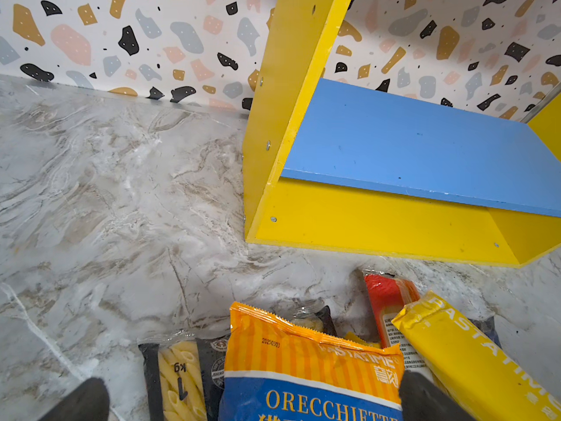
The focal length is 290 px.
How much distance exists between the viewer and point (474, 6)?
1.871 feet

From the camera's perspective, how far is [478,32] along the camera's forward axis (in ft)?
1.990

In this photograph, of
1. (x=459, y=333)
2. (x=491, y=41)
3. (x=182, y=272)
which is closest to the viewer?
(x=459, y=333)

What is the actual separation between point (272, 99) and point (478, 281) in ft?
1.464

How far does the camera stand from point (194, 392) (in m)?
0.253

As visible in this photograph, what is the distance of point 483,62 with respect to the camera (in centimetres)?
65.4

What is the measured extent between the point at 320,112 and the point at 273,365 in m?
0.300

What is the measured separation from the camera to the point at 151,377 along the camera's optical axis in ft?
0.860

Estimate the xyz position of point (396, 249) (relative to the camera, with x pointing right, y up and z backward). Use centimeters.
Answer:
(18.5, -6.2, -49.2)

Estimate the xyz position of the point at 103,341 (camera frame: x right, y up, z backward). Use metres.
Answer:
(-0.191, -0.132, -0.294)

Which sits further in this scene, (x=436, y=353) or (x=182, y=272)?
(x=182, y=272)

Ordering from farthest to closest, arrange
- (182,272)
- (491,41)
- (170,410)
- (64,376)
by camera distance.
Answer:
1. (491,41)
2. (182,272)
3. (64,376)
4. (170,410)

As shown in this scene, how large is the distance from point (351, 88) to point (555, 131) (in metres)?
0.359

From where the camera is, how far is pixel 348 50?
58.8 centimetres

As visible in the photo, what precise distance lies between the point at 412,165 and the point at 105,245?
1.318 ft

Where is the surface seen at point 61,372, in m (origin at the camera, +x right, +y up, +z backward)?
(-0.219, -0.151, -0.267)

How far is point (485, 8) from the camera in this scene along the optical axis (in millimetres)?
576

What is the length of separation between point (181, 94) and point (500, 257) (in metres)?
0.655

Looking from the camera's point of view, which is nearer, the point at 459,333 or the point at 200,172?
the point at 459,333

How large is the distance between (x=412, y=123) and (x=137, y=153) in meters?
0.424

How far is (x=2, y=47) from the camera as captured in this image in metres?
0.459

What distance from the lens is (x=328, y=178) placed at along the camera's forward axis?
0.338 metres

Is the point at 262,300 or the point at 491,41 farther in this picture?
the point at 491,41
